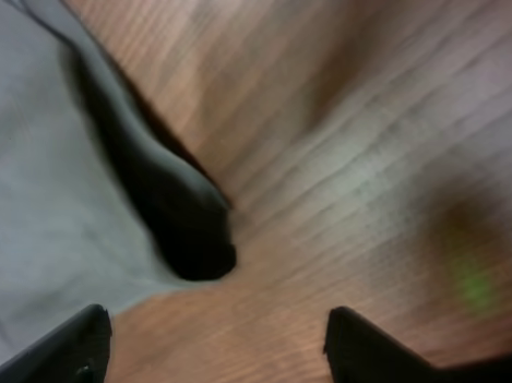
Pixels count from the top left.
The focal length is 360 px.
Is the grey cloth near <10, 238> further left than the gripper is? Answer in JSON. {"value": true}
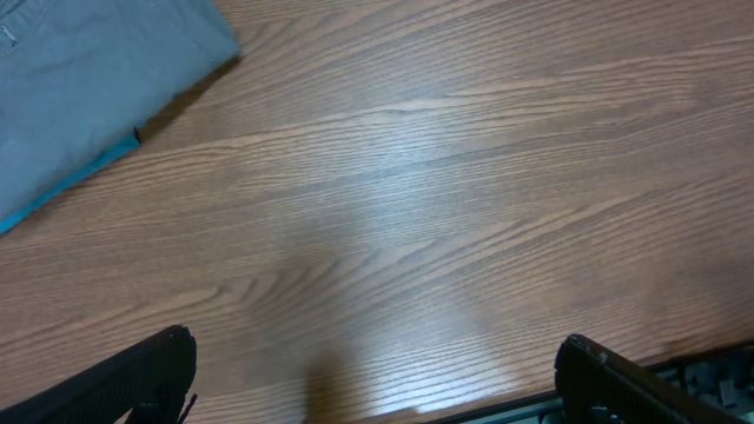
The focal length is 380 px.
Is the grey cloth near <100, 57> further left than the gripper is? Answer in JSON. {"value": true}
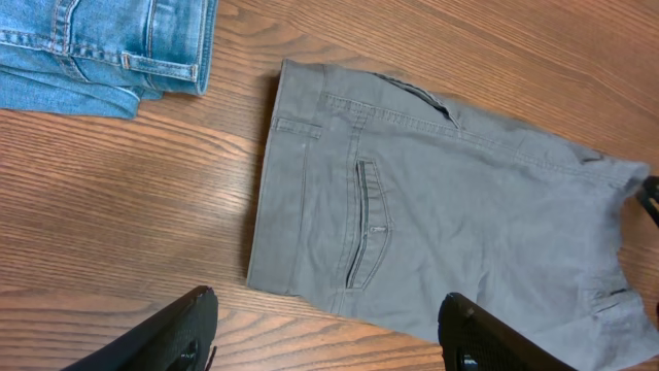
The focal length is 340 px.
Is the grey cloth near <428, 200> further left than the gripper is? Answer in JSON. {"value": false}
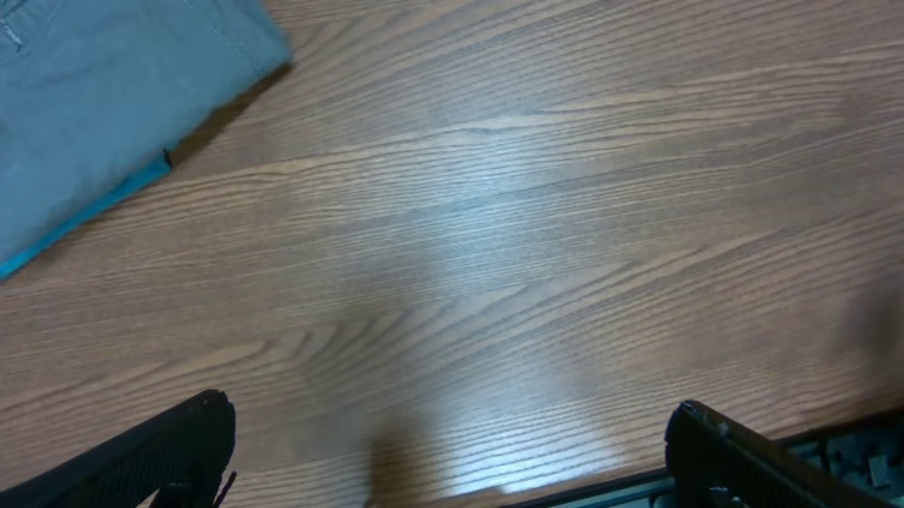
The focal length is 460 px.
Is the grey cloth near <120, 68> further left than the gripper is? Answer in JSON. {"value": true}
